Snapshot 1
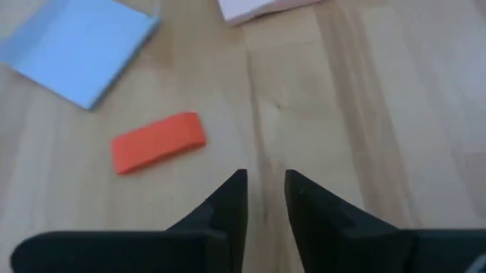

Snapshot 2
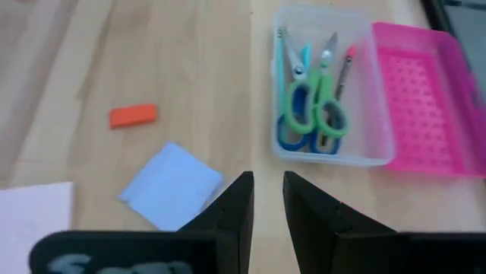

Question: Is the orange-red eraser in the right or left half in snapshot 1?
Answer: Left

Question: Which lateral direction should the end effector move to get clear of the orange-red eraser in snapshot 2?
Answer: Right

